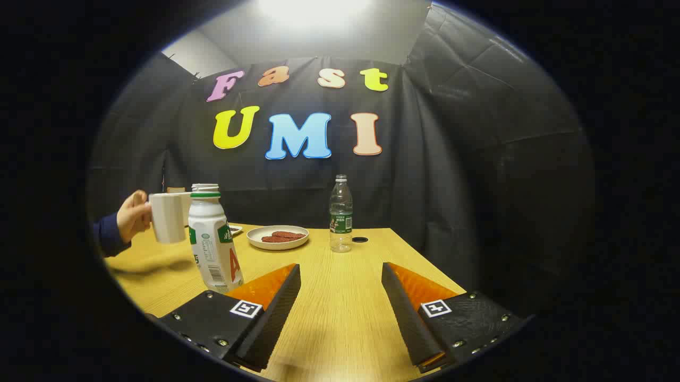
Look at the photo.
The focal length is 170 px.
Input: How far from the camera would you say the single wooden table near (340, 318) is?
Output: 173 millimeters
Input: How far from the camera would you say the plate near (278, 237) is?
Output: 498 millimeters
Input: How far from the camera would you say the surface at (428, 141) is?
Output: 785 millimeters
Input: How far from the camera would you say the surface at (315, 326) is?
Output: 153 millimeters
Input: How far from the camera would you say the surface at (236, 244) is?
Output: 451 millimeters
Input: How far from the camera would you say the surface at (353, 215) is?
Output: 935 millimeters
